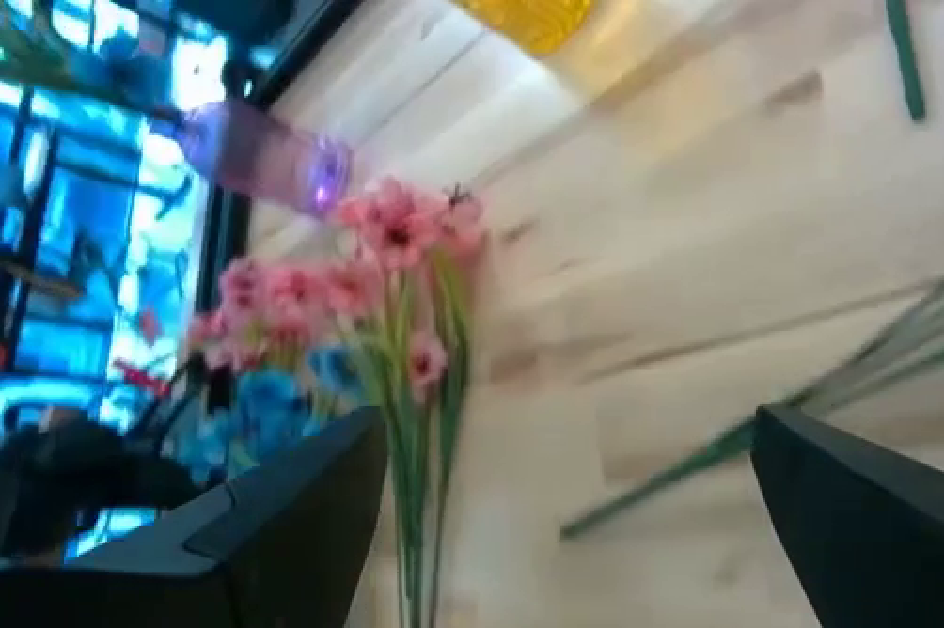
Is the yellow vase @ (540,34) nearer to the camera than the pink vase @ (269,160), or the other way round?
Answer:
Going with the yellow vase.
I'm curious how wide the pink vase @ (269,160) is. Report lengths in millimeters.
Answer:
Something like 58 mm.
